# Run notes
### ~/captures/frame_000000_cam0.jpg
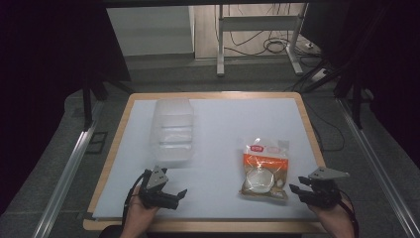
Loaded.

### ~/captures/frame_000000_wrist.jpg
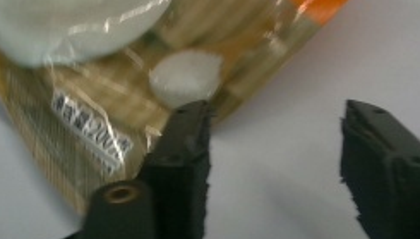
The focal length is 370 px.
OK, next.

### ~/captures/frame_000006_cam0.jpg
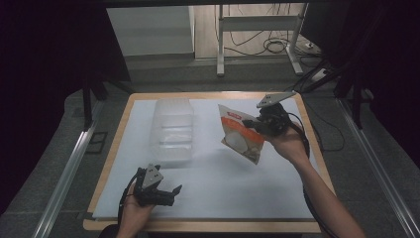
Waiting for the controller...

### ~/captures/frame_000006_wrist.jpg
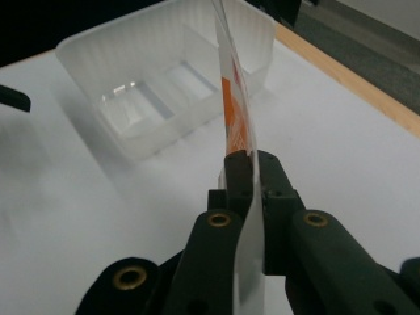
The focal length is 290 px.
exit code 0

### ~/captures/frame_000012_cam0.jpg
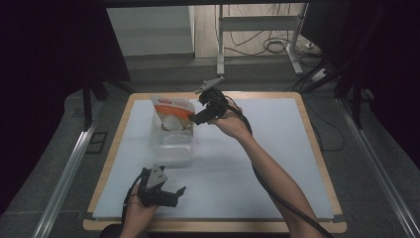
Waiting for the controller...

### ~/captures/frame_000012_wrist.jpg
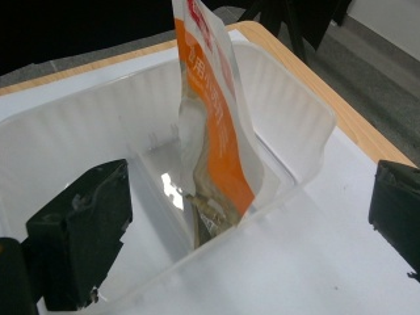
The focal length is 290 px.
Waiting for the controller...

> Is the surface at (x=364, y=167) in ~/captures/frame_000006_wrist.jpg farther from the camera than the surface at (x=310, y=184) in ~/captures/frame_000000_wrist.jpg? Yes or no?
Yes
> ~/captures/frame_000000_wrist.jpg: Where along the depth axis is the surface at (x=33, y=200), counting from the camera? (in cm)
15.8 centimetres
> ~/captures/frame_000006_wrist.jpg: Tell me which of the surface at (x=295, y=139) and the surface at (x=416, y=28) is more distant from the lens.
The surface at (x=416, y=28)
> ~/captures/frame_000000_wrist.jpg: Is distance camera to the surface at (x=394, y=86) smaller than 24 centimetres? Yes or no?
Yes
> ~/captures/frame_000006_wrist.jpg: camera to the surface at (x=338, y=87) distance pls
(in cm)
40.4 centimetres
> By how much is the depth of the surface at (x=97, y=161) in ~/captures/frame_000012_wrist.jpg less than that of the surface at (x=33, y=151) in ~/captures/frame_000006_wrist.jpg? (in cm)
7.7 centimetres
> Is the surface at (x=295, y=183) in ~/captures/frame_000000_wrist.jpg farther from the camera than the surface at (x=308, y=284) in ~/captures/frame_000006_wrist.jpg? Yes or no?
Yes
